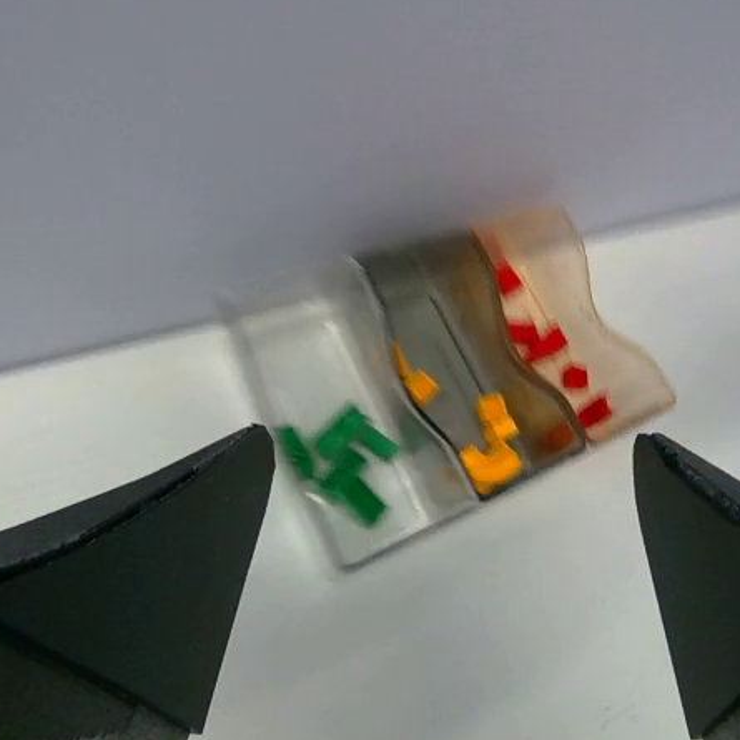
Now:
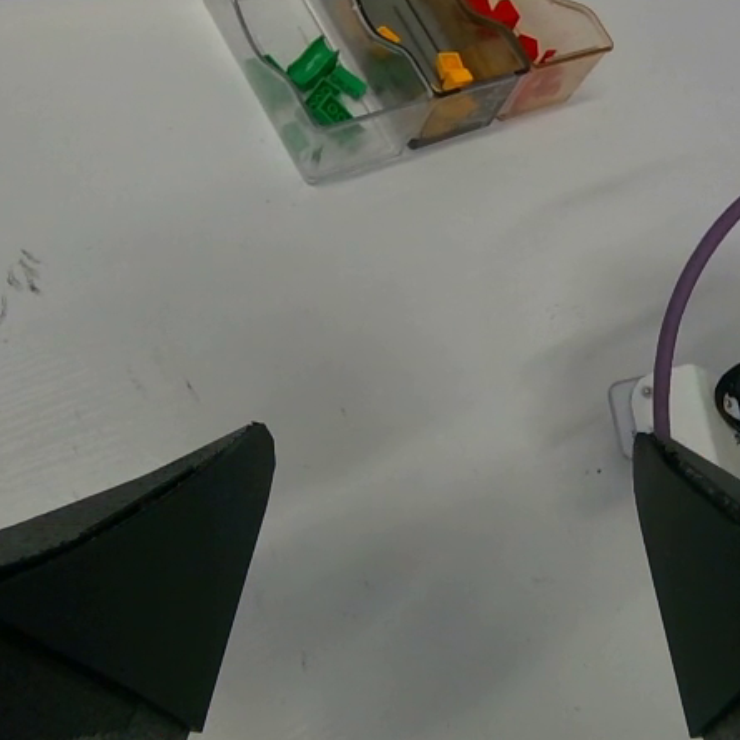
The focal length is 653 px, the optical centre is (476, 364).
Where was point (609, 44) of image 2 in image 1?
[671, 398]
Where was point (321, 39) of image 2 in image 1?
[349, 399]
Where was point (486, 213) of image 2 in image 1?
[528, 594]
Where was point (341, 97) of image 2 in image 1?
[369, 466]
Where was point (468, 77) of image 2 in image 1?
[512, 428]
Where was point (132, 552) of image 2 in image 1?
on the gripper
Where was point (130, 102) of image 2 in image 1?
hidden
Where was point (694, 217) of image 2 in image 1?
out of view
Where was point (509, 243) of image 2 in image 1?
[554, 633]
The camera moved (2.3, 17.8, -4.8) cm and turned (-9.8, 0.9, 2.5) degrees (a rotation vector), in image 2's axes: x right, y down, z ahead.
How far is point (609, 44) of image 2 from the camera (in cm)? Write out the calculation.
Same point in image 1: (671, 398)
Lens distortion: small
Corrected for the turn = (671, 398) rotated by (9.8, -0.9, -2.5) degrees = (660, 278)
Parallax in y = 278 - 44 = 234 px
Pixels from centre = 278 - 364 = -86 px
Depth = (focal length · move down - pixels from centre · move ahead) / parallax = (653 · 17.8 - (-86) · (-4.8)) / 234 = (11623.4 - 412.8) / 234 = 11210.6 / 234 = 47.9 cm
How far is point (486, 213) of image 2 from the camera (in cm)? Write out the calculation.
Same point in image 1: (528, 594)
Lens distortion: small
Corrected for the turn = (528, 594) rotated by (9.8, -0.9, -2.5) degrees = (523, 472)
Parallax in y = 472 - 213 = 259 px
Pixels from centre = 472 - 364 = 108 px
Depth = (focal length · move down - pixels from centre · move ahead) / parallax = (653 · 17.8 - 108 · (-4.8)) / 259 = (11623.4 - (-518.4)) / 259 = 12141.8 / 259 = 46.9 cm
